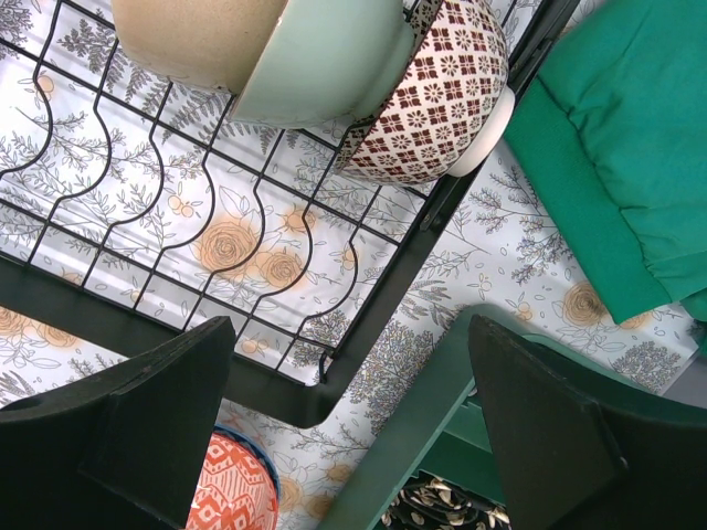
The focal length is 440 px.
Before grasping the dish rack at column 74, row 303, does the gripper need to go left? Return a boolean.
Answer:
true
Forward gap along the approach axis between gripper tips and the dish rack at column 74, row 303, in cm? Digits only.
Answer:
8.2
